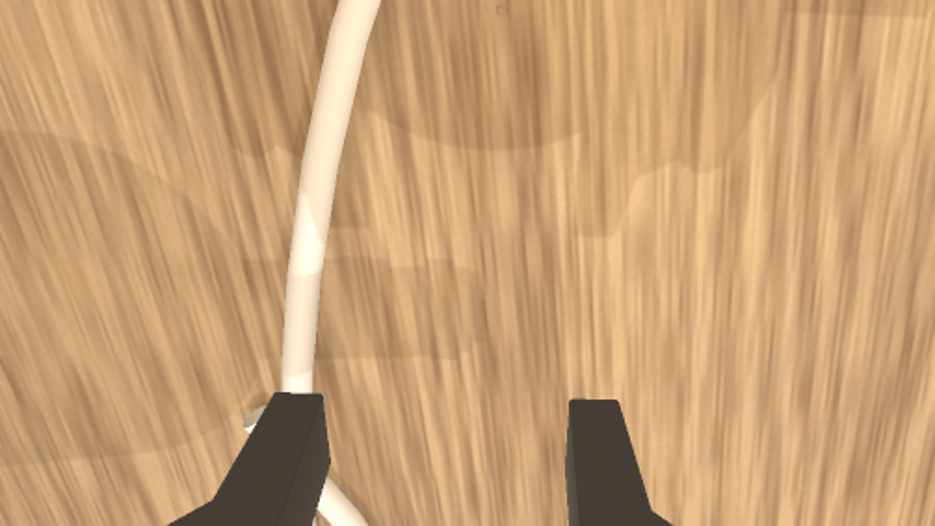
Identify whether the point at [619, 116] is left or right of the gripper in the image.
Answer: right
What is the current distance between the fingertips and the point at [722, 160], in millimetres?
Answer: 71 millimetres
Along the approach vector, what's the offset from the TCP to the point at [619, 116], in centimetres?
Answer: 4.2 centimetres
